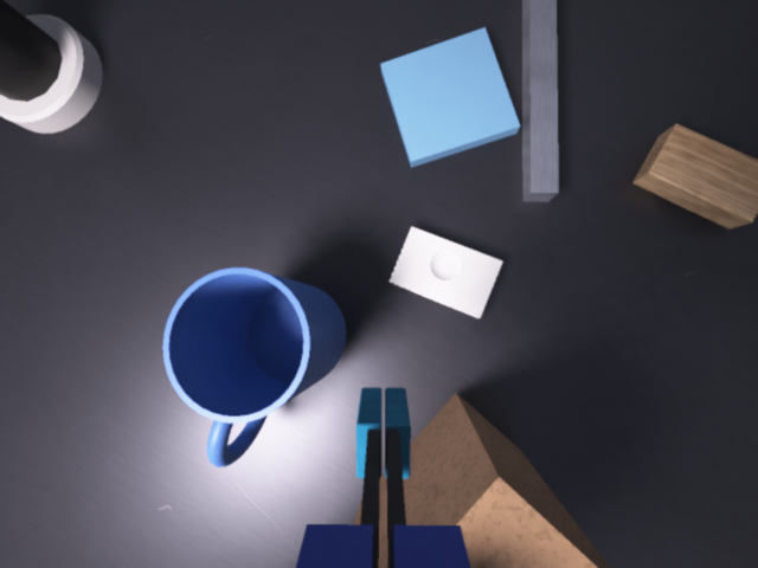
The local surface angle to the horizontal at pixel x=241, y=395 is 90°.
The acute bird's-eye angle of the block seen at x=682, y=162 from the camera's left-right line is 30°.
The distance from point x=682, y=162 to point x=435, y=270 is 16.6 cm.
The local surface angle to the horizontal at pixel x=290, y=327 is 0°.
